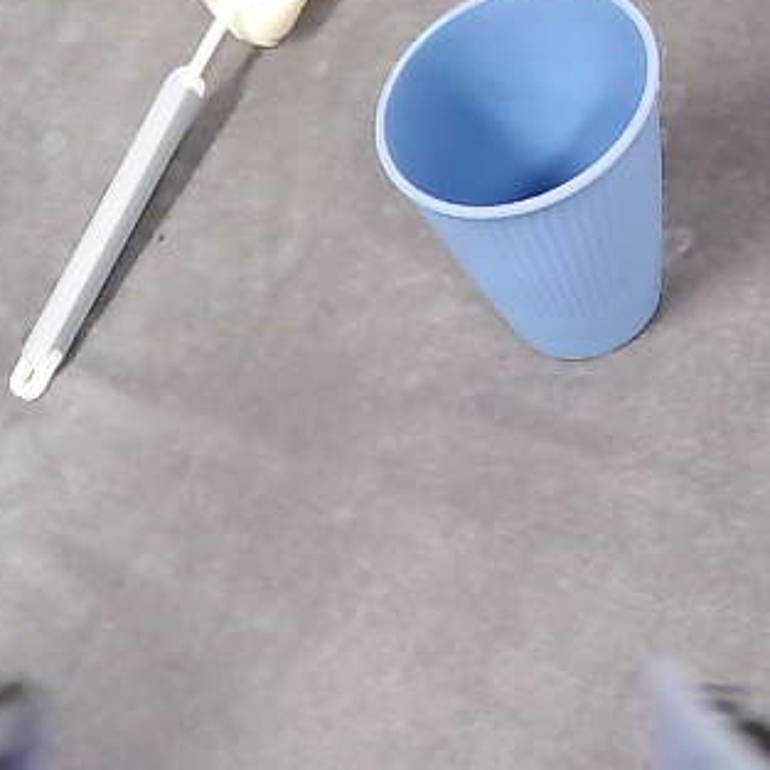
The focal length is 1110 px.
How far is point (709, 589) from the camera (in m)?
0.356
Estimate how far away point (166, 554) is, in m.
0.437
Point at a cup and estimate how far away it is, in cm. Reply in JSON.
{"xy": [520, 111], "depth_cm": 37.0}
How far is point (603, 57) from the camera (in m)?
0.336
